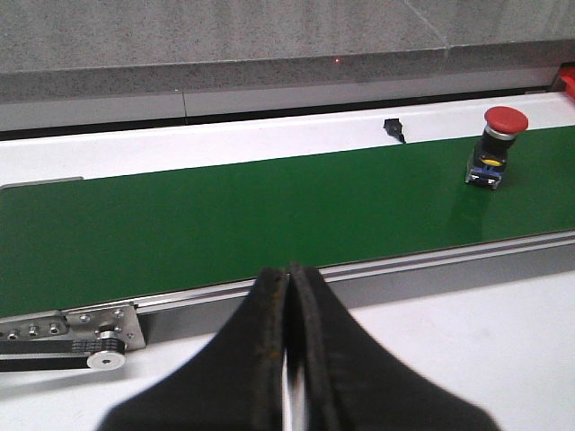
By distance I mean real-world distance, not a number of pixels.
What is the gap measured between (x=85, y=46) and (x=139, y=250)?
1.148ft

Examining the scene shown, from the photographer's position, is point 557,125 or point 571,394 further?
point 557,125

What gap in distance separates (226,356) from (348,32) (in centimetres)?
64.0

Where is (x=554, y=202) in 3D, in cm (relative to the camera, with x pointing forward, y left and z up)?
(42.9, -25.7, -0.7)

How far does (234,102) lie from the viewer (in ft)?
2.058

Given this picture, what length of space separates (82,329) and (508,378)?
1.152ft

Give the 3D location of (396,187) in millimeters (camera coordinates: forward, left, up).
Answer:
(443, -109, 9)

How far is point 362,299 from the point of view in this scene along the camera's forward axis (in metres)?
0.430

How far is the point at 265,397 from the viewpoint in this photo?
6.2 cm

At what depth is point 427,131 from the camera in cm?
63.8

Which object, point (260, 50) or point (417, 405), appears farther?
point (260, 50)

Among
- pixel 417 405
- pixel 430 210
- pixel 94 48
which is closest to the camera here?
pixel 417 405

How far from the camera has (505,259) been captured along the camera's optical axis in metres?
0.465

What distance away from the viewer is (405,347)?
0.394 metres

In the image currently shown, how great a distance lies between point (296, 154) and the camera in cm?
59.1

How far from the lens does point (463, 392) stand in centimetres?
36.6

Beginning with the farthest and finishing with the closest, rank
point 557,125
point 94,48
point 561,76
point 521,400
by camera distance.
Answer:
point 561,76 → point 557,125 → point 94,48 → point 521,400

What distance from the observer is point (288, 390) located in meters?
0.103

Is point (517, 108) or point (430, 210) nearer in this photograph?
point (430, 210)

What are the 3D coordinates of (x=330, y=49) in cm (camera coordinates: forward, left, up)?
(60.4, -5.7, 20.0)

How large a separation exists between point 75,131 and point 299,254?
40.5 cm

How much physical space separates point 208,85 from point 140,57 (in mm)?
91

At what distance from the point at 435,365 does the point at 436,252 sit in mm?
96
